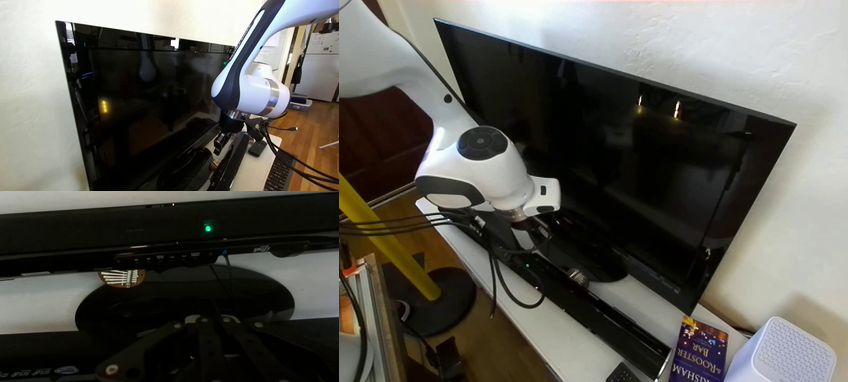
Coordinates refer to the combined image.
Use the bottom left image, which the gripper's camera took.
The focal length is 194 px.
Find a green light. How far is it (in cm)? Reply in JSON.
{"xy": [207, 228], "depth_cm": 21.5}
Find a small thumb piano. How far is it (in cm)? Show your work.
Position in the image: (122, 278)
Edges: (101, 279), (144, 278)
Span in the image = sqrt((144 - 101)**2 + (279 - 278)**2) = 43 px
Physical span ~ 6.4 cm
Distance = focal length * physical span / span in the image = 194 * 6.4 / 43 = 28.9 cm
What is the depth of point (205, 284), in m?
0.324
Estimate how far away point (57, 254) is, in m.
0.202
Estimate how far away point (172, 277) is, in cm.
31.3
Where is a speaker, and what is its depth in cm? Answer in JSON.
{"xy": [93, 233], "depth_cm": 21.1}
